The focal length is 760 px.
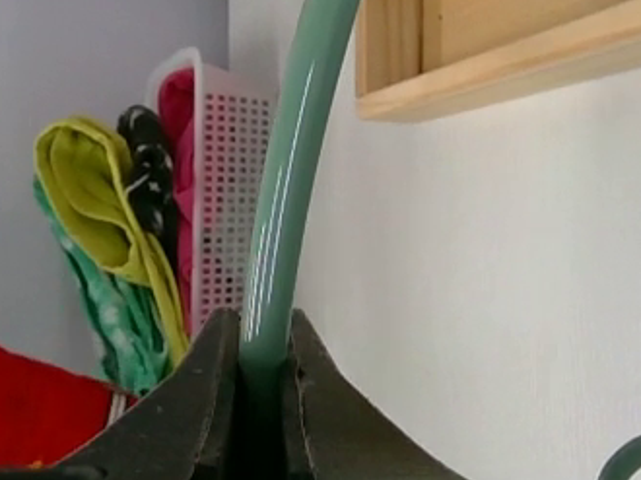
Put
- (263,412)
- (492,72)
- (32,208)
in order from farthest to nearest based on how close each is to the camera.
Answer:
(32,208)
(492,72)
(263,412)

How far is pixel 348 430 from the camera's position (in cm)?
8.8

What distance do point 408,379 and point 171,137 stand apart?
0.37 metres

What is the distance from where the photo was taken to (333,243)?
70.8cm

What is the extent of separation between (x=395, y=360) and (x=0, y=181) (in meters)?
0.62

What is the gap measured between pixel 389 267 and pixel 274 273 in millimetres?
509

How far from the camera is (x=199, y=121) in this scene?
75.5 cm

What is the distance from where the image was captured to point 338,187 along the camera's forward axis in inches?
27.38

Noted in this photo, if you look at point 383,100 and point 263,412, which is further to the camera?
point 383,100

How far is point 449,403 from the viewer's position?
53.3 centimetres

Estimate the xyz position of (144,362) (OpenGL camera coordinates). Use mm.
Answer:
(-163, -113, -701)

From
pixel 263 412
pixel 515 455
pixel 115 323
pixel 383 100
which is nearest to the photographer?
pixel 263 412

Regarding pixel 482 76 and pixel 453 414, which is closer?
pixel 482 76

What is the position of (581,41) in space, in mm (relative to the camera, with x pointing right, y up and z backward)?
(118, 90, -348)

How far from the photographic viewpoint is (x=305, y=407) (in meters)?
0.09

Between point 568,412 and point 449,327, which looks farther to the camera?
point 449,327

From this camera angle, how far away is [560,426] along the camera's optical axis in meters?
0.43

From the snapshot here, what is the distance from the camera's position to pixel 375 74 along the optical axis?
0.54m

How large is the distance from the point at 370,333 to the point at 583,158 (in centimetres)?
27.4

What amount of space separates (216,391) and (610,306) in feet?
1.12

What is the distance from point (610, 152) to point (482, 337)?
0.505ft

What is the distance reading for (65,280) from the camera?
3.272ft

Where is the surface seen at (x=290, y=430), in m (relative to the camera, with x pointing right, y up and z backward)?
(-0.004, -0.022, -0.089)
